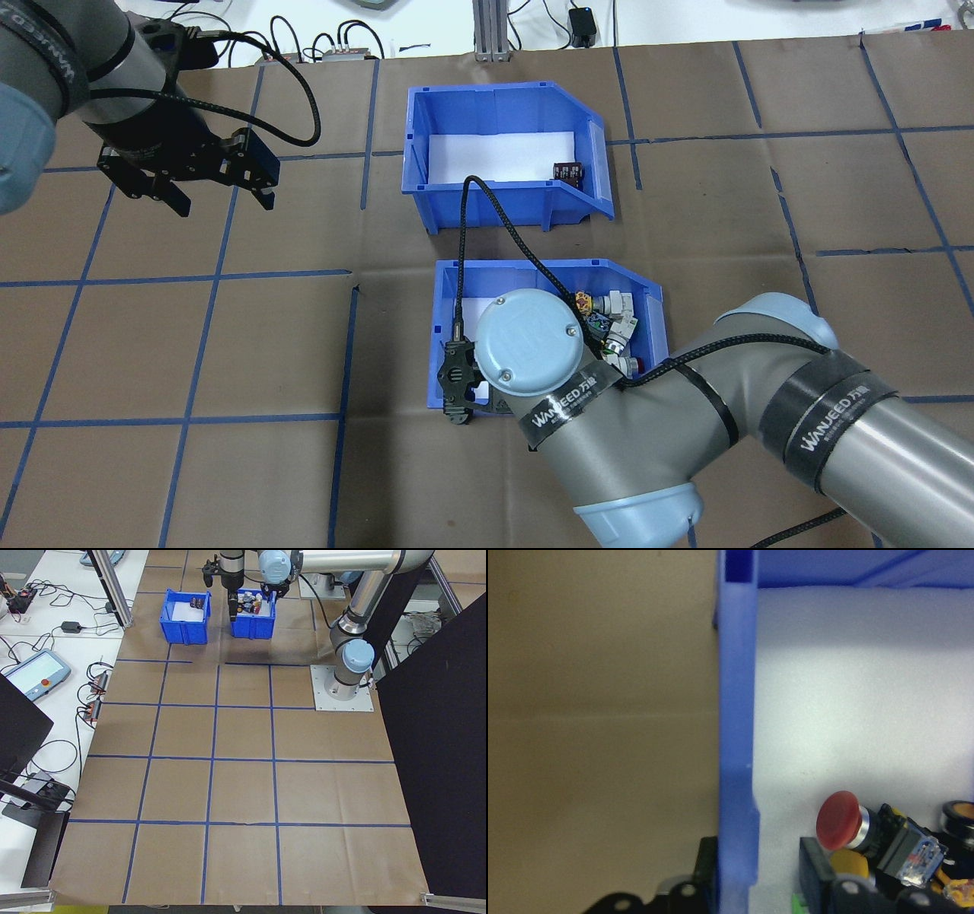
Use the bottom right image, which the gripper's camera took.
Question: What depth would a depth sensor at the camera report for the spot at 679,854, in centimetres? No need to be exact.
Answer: 26 cm.

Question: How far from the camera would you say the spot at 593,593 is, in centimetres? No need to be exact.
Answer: 22 cm.

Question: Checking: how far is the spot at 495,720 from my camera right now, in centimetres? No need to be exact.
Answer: 23 cm.

